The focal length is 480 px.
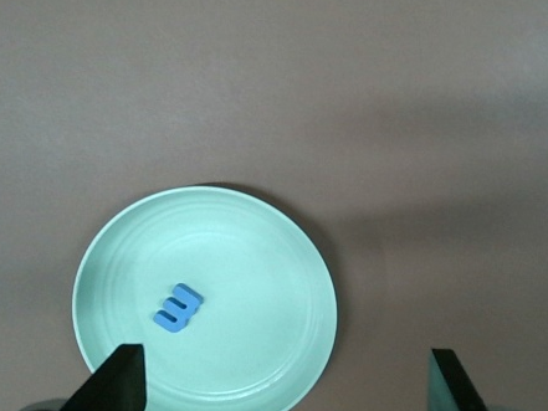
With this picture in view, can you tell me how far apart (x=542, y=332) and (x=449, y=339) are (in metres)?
0.078

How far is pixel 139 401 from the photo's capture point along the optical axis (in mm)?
153

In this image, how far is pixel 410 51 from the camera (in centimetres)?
35.0

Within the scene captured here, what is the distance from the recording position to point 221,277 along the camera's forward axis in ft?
1.276

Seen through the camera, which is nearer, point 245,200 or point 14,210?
point 245,200

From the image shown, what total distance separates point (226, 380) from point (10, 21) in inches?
12.73

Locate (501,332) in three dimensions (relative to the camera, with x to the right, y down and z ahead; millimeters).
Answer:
(187, 105, 383)

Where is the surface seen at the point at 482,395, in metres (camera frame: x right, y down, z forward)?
(0.176, 0.161, 0.395)

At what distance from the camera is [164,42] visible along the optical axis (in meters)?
0.364

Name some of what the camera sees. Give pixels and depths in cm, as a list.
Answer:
- green plate (252, 260): 38.4 cm

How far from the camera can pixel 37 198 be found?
1.291ft

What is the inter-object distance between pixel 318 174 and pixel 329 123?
0.040m

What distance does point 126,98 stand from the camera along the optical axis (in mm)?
374

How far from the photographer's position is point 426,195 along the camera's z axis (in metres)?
0.369

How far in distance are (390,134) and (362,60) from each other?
0.198 ft

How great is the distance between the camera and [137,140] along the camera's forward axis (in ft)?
1.244

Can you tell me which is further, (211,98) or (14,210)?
(14,210)
